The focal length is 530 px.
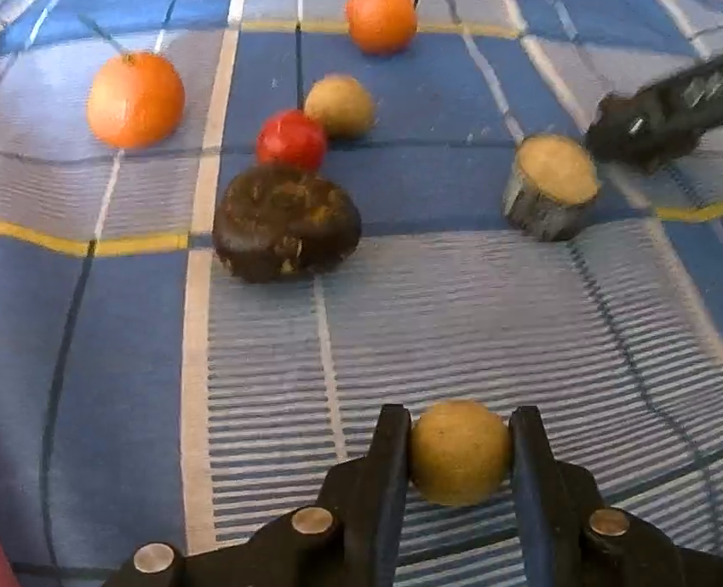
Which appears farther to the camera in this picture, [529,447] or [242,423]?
[242,423]

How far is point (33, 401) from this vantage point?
120 millimetres

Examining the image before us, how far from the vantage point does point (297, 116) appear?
0.180m

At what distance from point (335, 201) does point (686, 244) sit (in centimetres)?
14.4

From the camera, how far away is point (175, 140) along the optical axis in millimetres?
202

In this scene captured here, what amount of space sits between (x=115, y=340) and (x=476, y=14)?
274 millimetres

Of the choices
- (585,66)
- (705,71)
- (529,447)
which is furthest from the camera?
(585,66)

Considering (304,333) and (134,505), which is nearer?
(134,505)

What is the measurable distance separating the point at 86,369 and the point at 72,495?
0.040 m

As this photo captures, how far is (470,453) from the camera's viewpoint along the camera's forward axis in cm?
10.4

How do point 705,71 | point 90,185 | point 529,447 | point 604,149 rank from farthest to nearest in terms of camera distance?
point 604,149 > point 90,185 > point 705,71 > point 529,447

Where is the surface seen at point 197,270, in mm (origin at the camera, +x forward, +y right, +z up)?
(164, -53, 7)

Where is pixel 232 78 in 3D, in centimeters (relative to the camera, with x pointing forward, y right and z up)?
(23.0, -6.5, 10.0)

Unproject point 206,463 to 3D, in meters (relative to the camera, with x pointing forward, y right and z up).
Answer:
(0.127, -0.041, -0.043)

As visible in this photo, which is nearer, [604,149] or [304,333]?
[304,333]

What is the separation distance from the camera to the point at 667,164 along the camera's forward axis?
214 mm

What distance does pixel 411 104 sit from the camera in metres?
0.228

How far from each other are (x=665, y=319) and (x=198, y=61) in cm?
24.0

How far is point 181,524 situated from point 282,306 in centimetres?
7.1

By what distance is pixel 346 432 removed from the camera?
0.443ft

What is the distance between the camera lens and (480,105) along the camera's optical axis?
0.231 m

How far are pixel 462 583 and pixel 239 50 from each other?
0.825 ft

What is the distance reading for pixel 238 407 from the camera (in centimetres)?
13.8
